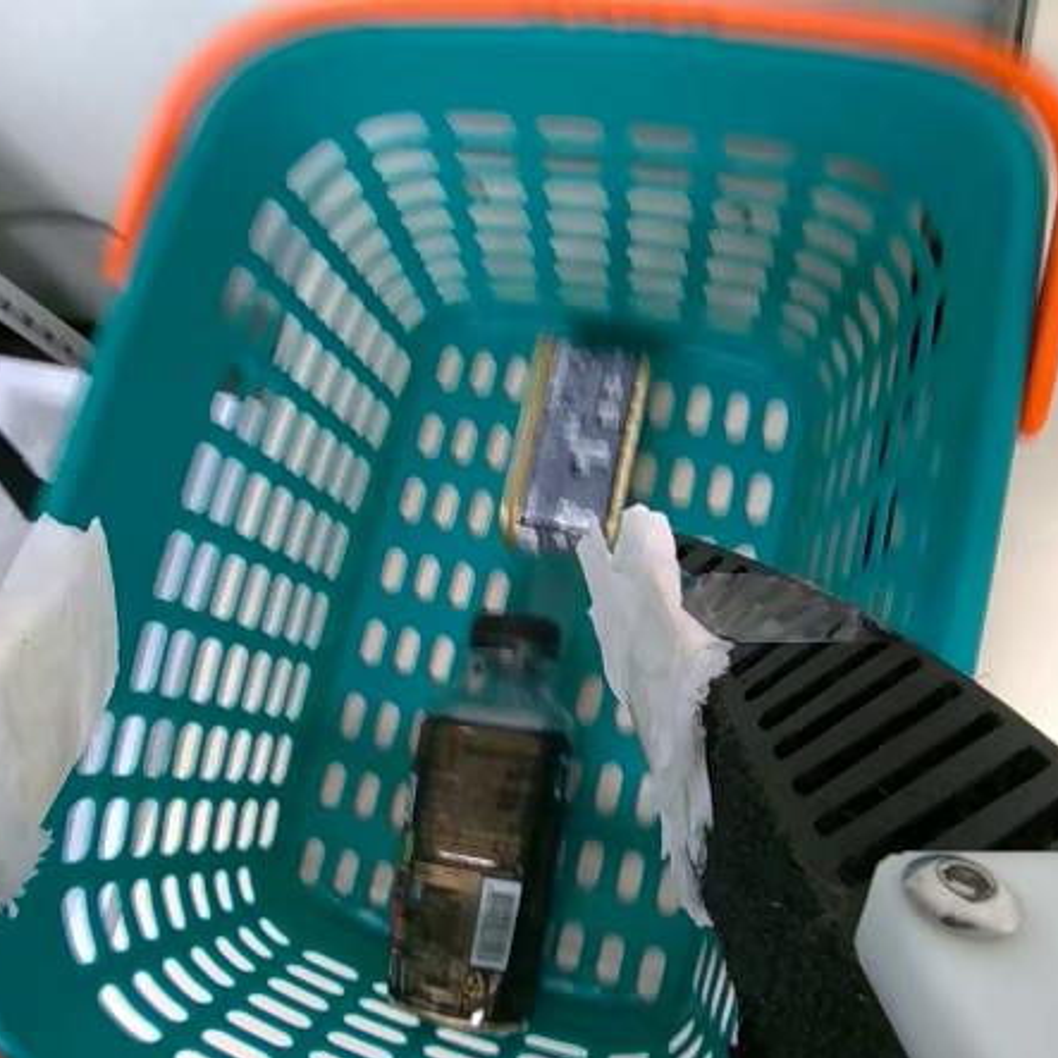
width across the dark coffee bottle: 5.9 cm
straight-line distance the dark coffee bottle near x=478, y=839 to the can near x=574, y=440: 17.7 cm
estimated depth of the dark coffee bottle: 36.7 cm
